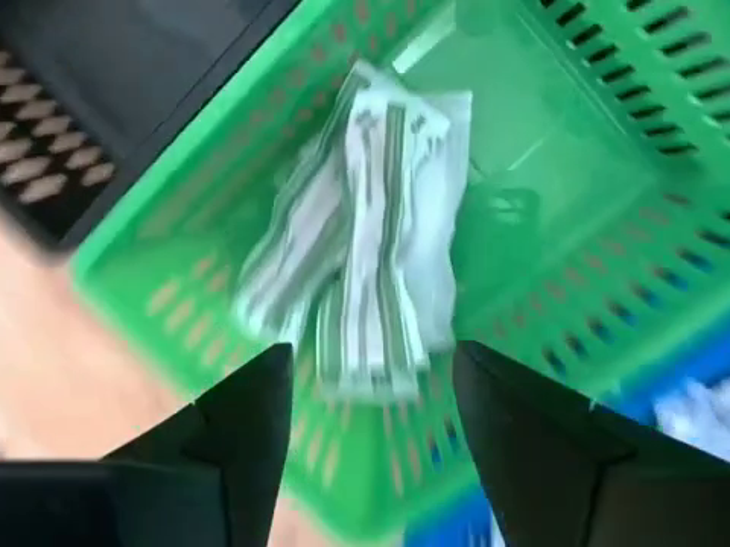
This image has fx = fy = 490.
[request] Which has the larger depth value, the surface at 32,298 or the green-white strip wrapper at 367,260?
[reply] The surface at 32,298.
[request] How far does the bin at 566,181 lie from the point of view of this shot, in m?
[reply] Around 0.160 m.
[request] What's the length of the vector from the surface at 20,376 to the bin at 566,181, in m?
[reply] Around 0.215 m.
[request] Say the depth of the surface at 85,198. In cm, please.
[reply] Around 13.8 cm.
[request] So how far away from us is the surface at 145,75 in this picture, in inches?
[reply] Around 6.1 in.
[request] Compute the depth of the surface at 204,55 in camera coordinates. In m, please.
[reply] Around 0.153 m.
